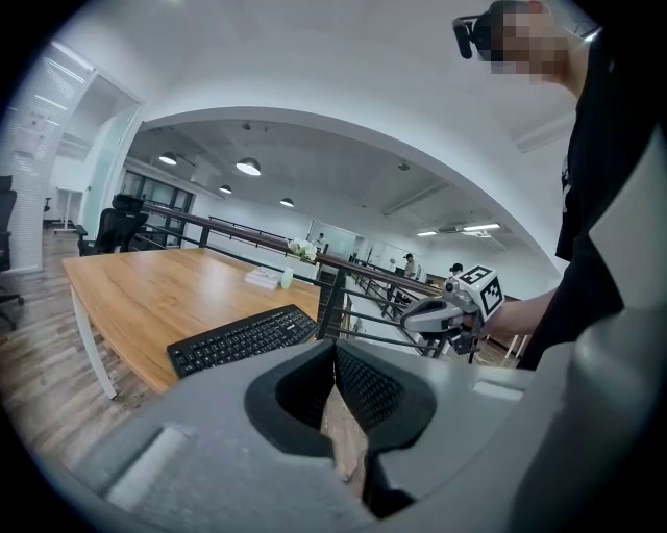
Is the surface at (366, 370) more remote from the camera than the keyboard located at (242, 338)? No
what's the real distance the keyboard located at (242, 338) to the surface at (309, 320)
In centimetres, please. Around 26.8 centimetres
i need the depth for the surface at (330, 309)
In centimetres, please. Around 131.4 centimetres
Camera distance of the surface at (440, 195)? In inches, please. Around 136.1 inches
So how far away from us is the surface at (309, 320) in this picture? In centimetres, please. Around 56.6 centimetres
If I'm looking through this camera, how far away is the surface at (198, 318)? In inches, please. Around 14.0 inches
